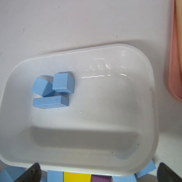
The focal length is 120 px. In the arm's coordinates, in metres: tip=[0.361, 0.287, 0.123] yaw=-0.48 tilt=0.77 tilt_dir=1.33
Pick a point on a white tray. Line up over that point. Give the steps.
White tray: pixel (152, 100)
Spot straight below the gripper: (113, 154)
Error right in the image ≈ 0.055 m
Error up in the image ≈ 0.065 m
Image right, in the arm's axes = (cos(yaw), sin(yaw)) = (cos(-0.48), sin(-0.48)) = (0.887, -0.462)
Image up, in the arm's axes = (-sin(yaw), cos(yaw)) = (0.462, 0.887)
Move = error right × image right + error up × image up = 0.055 × (0.887, -0.462) + 0.065 × (0.462, 0.887) = (0.079, 0.032) m
New position = tip + move = (0.361, 0.287) + (0.079, 0.032) = (0.440, 0.319) m
Distance to move = √(0.079² + 0.032²) = 0.085 m
Lined up before moving (within 0.02 m)? 0.085 ≥ 0.02, so no
